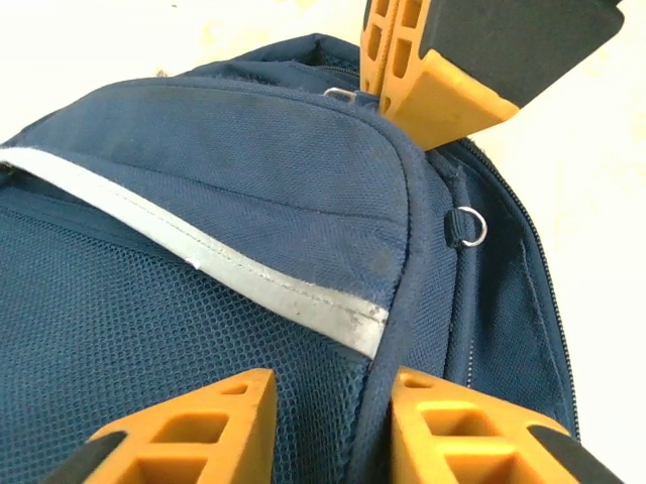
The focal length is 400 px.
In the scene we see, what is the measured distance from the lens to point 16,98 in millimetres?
351

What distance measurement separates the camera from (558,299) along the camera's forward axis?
0.590ft

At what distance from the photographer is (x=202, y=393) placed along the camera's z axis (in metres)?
0.077

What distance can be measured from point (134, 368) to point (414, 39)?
0.120 m

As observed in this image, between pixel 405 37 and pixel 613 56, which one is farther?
pixel 613 56

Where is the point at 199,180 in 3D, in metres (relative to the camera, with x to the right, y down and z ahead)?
(-0.037, -0.019, 0.121)

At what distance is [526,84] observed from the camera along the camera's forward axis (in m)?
0.102

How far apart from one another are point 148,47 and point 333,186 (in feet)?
1.065

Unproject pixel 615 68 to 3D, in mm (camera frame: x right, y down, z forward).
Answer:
(173, -102, 229)

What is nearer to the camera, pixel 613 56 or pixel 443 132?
pixel 443 132

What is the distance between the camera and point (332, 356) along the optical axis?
84 mm

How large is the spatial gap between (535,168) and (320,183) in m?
0.160

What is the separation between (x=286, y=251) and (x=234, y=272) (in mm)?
15

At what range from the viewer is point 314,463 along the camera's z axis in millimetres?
83

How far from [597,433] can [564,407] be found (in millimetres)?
25

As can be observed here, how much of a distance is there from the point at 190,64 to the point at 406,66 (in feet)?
0.880

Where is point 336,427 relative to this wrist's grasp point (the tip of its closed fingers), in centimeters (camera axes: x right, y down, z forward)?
(0.1, 0.2, -1.5)

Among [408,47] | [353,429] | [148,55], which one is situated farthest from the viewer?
[148,55]

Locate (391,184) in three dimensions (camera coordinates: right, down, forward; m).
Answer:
(0.016, -0.013, 0.090)

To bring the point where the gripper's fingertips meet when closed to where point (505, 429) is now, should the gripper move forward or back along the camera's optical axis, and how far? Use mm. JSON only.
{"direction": "back", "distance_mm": 31}

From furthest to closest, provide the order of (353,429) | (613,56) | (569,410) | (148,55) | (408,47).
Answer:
1. (148,55)
2. (613,56)
3. (569,410)
4. (408,47)
5. (353,429)

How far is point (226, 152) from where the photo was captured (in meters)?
0.119

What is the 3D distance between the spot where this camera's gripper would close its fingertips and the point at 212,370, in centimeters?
3.7

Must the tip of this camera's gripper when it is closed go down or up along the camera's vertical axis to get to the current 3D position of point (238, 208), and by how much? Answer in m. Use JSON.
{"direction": "up", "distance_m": 0.044}

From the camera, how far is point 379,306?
8.0cm

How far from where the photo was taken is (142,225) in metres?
0.113

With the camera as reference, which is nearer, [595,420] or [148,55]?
[595,420]
